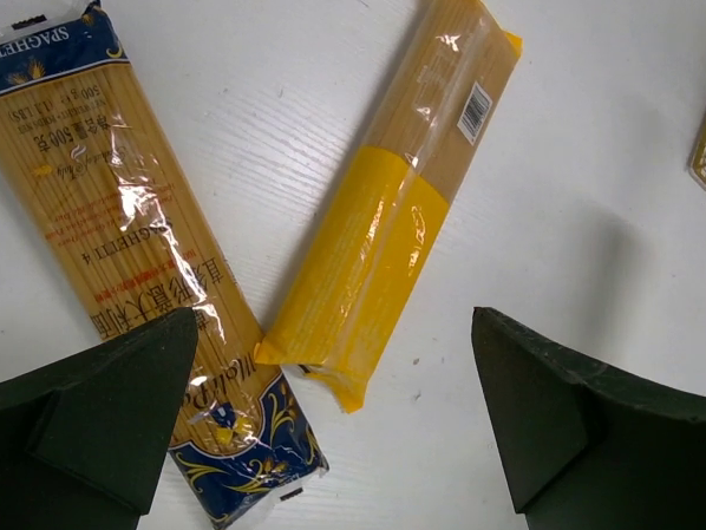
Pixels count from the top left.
[request] When you look at this picture and think about how far things are from the camera, which would you say is nearer, the surface at column 34, row 5 or the surface at column 73, row 504? Tell me briefly.
[reply] The surface at column 73, row 504 is closest.
[request] Need depth of the surface at column 556, row 128 from the camera. A rough figure will do. Tell me briefly.
[reply] 39cm from the camera.
[request] I want to know how far the surface at column 580, row 83 is from the surface at column 34, row 5. A rough figure will do. Tell me briefly.
[reply] Roughly 40cm.
[request] For this image, determine the depth of the surface at column 26, row 234. A rough figure will do. Tell me briefly.
[reply] Depth: 23cm.
[request] How far away from the viewer does the surface at column 562, row 244 sit? A rough figure will do. Tell me briefly.
[reply] Roughly 40cm from the viewpoint.
[request] How far away does the surface at column 197, row 432 sit from the point where this was shot? A rough figure will do. Tell me briefly.
[reply] The surface at column 197, row 432 sits about 25cm away.
[request] Give me the depth of the surface at column 580, row 83. A rough figure will do. Tell me briefly.
[reply] It's about 40cm away.
